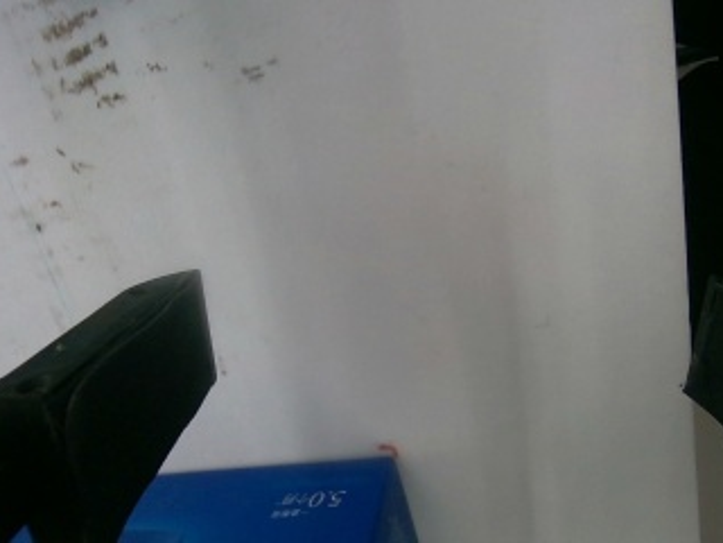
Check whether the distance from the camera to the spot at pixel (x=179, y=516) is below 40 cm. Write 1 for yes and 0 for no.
1
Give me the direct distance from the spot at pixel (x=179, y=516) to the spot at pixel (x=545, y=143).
24.3 cm
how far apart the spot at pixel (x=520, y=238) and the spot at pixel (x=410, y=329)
6.6 cm
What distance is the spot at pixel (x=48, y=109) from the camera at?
23.4 cm
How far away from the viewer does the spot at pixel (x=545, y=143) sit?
19.3 cm
